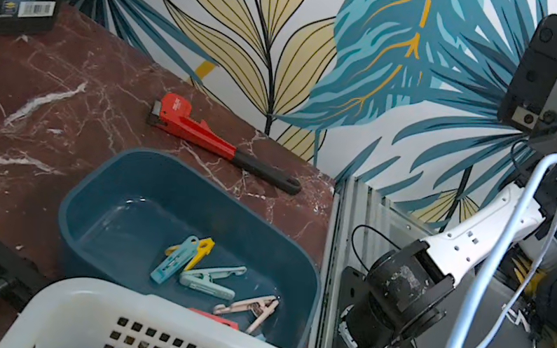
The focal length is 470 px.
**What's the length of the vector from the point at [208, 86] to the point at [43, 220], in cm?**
They're about 38.0 centimeters apart.

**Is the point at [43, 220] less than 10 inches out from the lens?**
Nope

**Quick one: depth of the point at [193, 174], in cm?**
About 53.8 centimeters from the camera.

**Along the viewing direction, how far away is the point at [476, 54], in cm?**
Roughly 67.8 centimeters from the viewpoint.

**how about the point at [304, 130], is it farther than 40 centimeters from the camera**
Yep

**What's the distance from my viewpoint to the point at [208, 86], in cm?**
I'd estimate 81.0 centimeters.

